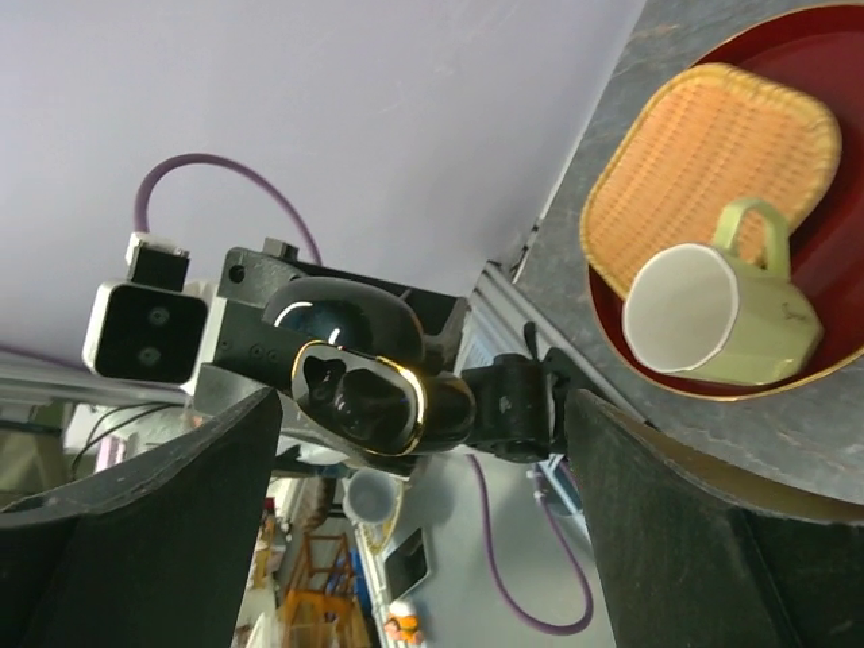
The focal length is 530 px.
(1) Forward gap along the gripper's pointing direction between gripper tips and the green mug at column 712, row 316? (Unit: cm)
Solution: ~12.9 centimetres.
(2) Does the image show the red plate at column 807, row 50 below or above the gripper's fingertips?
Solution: Above.
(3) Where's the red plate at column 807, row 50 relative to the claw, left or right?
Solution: Right.
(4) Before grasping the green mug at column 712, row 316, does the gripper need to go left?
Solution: No.
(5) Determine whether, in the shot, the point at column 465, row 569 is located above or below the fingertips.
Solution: Below.
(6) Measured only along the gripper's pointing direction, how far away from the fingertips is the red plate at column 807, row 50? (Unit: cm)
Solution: ~33.4 centimetres.
